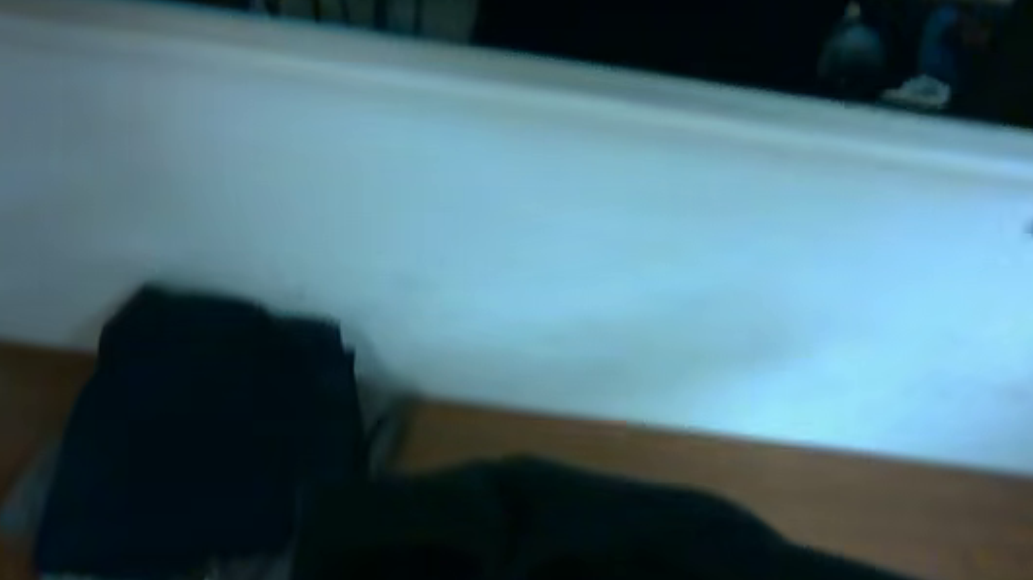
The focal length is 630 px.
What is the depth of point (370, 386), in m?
0.697
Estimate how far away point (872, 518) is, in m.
0.681
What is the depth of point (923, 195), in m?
0.521
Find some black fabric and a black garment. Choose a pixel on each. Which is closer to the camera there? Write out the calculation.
Black fabric: pixel (214, 421), depth ~ 57.5 cm
Black garment: pixel (530, 542), depth ~ 6.9 cm
Comparison: 6.9 < 57.5
Answer: black garment
